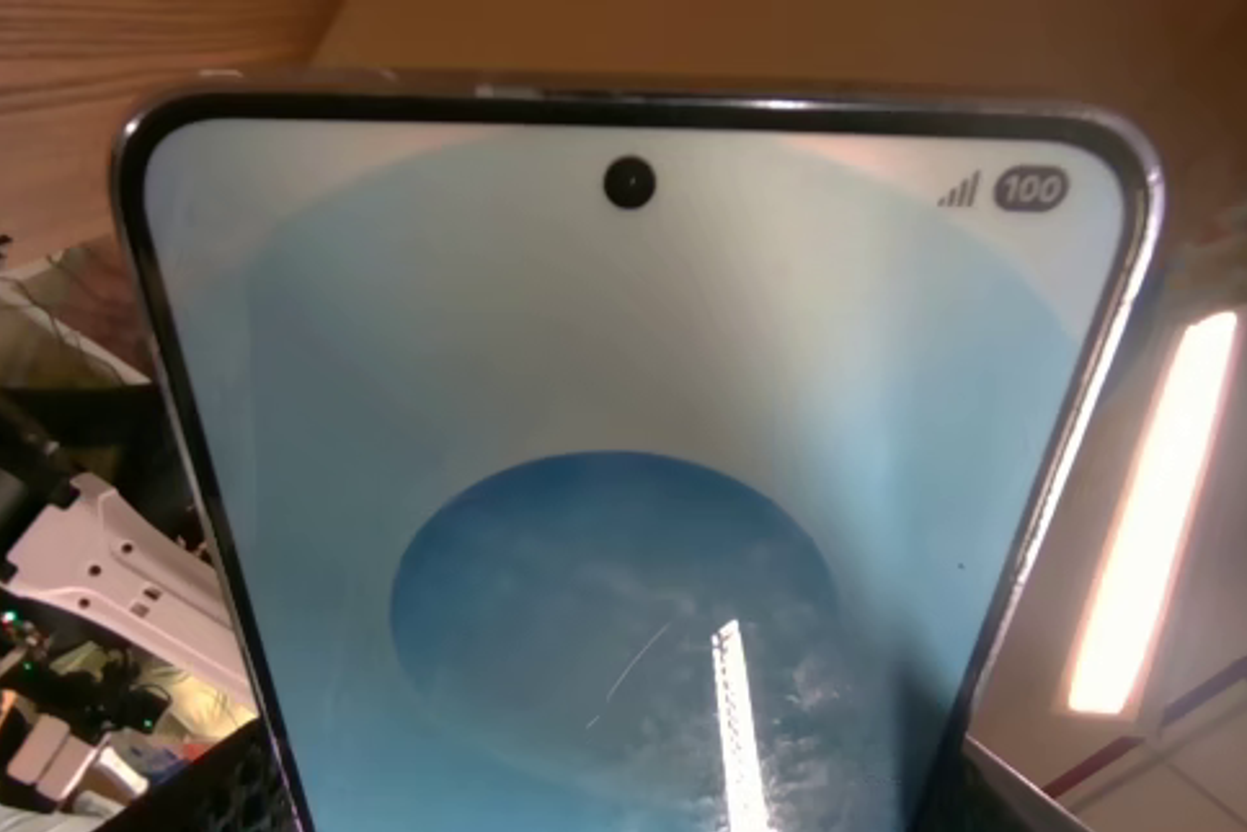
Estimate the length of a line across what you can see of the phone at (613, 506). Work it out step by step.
True span ≈ 6.9 cm
Opposite edges: (202, 506), (1049, 506)
Span in the image = 1049 - 202 = 847 px
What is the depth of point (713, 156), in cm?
5.4
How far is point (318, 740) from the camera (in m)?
0.083
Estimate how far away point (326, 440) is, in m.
0.066
